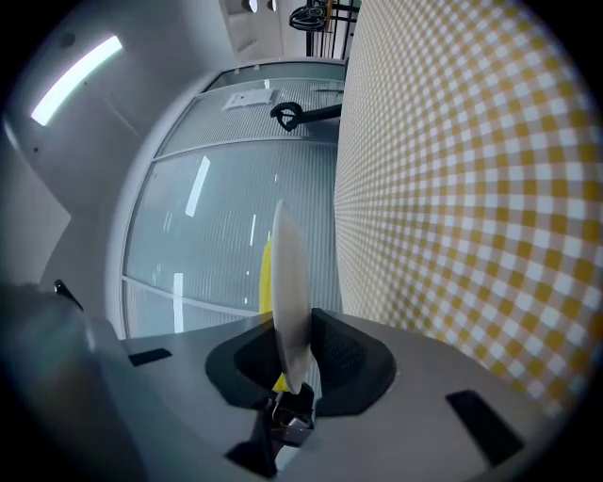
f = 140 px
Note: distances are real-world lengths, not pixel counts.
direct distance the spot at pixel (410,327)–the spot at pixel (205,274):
88 cm
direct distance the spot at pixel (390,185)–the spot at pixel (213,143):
125 cm
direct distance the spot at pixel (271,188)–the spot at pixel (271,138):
42 cm
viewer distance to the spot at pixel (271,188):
78 cm
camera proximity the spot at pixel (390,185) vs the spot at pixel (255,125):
the spot at pixel (390,185)
